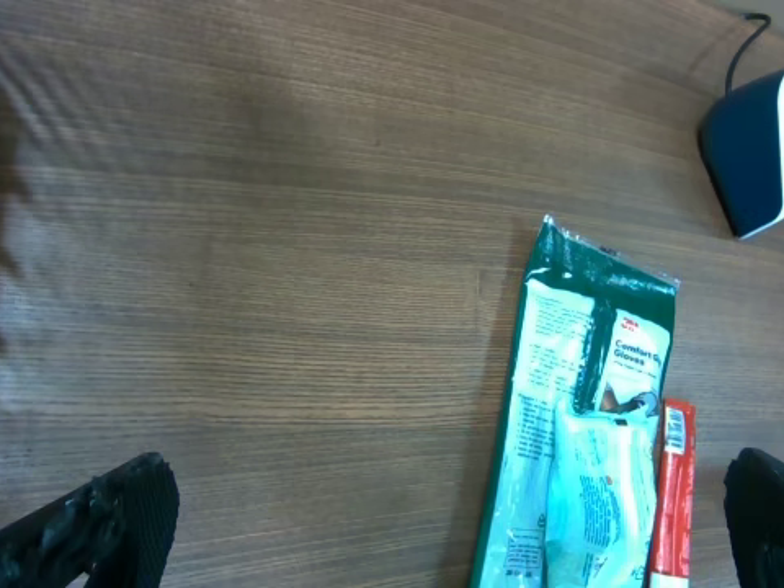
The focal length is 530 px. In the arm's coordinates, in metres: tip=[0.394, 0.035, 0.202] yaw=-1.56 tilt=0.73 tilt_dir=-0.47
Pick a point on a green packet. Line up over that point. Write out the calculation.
Green packet: pixel (598, 307)
Spot straight below the gripper: (299, 420)
Gap right in the picture: about 0.197 m
Gap up in the picture: about 0.076 m
Picture right, in the arm's axes = (cos(yaw), sin(yaw)) = (cos(-1.56), sin(-1.56)) = (0.011, -1.000)
Picture up, in the arm's axes = (-sin(yaw), cos(yaw)) = (1.000, 0.011)
Move = gap right * picture right + gap up * picture up = 0.197 * (0.011, -1.000) + 0.076 * (1.000, 0.011) = (0.078, -0.196) m
Target = tip + move = (0.394, 0.035) + (0.078, -0.196) = (0.472, -0.161) m
Distance to move = sqrt(0.078^2 + (-0.196)^2) = 0.211 m
Already lined up (within 0.02 m)? 0.211 >= 0.02, so no
